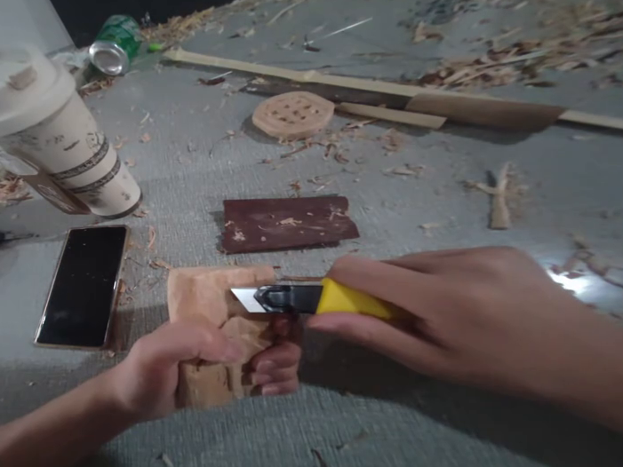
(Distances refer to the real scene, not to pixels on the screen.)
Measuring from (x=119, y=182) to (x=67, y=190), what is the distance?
0.052 m

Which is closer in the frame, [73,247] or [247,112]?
[73,247]

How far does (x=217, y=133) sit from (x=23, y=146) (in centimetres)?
24.3

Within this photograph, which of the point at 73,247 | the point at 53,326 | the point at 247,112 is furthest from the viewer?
the point at 247,112

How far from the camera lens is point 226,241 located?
0.863 ft

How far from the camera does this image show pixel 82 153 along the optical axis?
0.172m

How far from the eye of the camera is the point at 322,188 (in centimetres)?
31.7

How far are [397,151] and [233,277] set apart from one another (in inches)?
10.40

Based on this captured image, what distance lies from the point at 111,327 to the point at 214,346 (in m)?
0.147

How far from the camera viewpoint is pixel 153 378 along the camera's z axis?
123mm

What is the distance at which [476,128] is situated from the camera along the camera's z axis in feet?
1.213

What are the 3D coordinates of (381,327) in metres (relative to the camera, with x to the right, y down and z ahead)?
(0.032, 0.062, 0.165)

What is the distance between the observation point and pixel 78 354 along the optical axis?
184mm

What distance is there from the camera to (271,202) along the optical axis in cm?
28.6

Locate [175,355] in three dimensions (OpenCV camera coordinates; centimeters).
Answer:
(-6.1, 8.1, 12.3)

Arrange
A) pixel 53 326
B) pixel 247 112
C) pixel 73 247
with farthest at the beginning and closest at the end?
pixel 247 112
pixel 73 247
pixel 53 326

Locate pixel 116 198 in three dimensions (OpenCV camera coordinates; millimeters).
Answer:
(-181, -50, 236)

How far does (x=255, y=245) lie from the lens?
26.2cm

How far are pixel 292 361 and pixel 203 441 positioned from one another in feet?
0.368

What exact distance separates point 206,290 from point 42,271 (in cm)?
23.2

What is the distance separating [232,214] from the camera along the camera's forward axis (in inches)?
10.85
